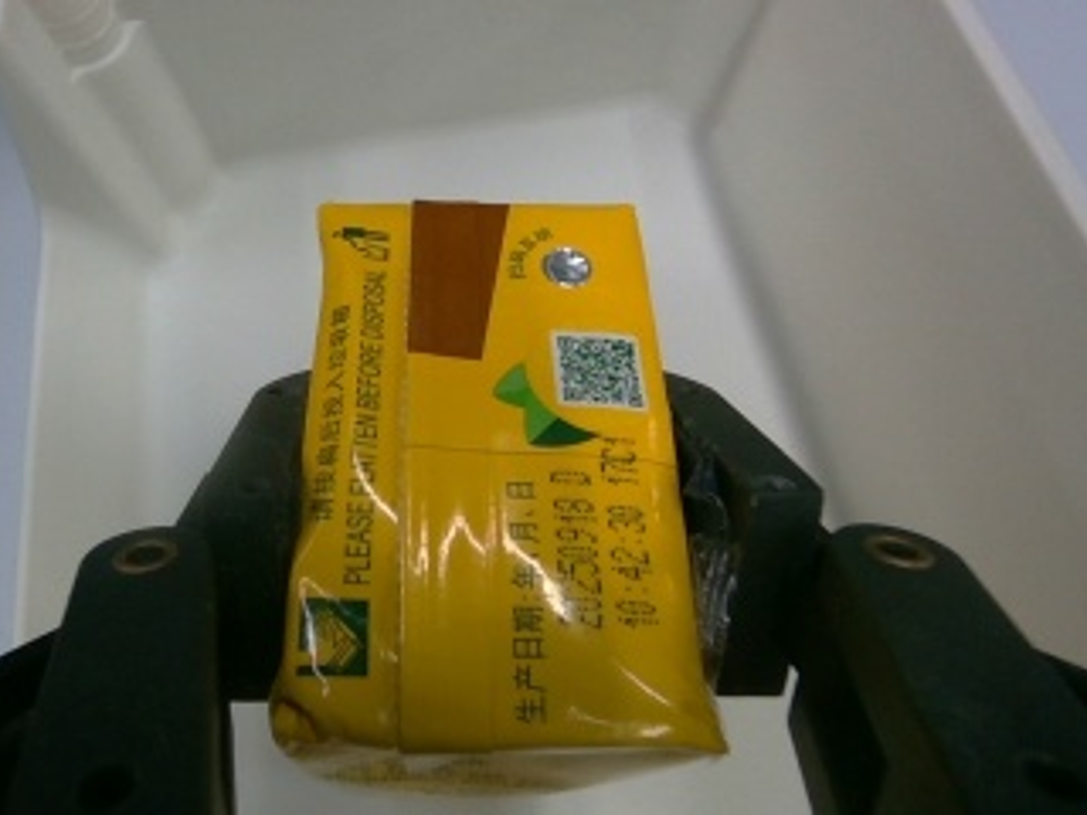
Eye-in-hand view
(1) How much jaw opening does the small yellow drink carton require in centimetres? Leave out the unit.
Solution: 4.0
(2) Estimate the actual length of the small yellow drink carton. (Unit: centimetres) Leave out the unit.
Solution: 6.4
